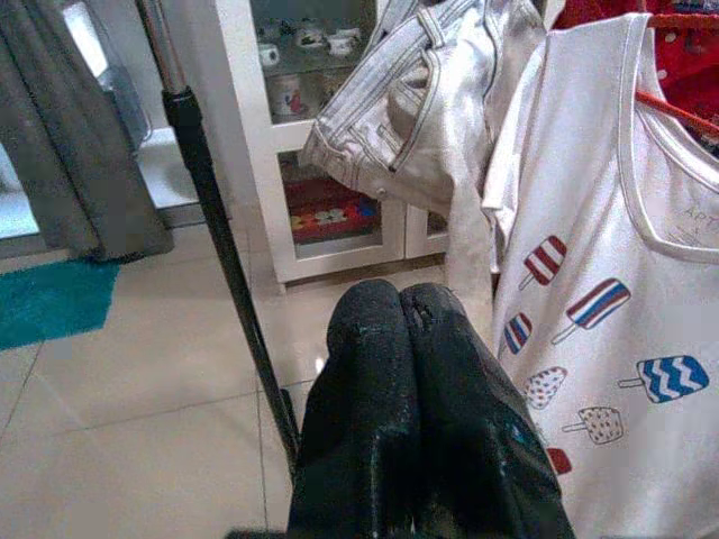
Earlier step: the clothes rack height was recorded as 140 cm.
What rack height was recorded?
140 cm
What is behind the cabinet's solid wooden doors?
The cabinet doors aren't solid wood; they have glass panes in white frames.
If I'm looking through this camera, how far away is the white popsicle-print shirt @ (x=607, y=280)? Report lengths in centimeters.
That's 36.5 centimetres.
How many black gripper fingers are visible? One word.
Two
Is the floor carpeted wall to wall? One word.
No
